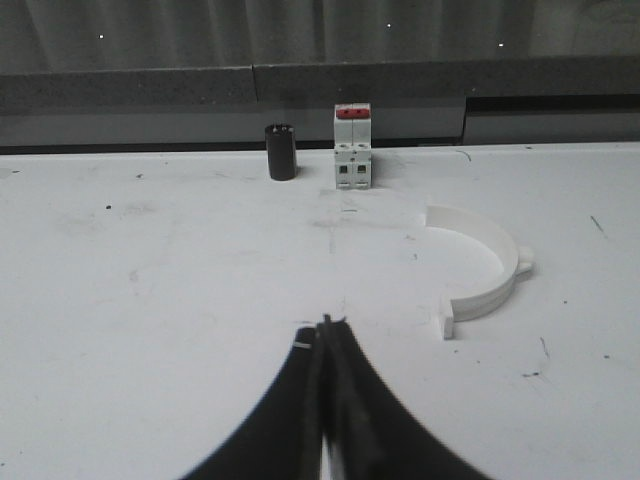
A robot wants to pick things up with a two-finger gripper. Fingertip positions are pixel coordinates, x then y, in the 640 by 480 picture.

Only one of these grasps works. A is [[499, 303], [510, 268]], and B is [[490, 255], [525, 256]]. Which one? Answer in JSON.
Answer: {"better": "B", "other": "too_narrow"}

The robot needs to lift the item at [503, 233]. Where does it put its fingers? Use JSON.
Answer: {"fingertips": [[485, 268], [533, 270]]}

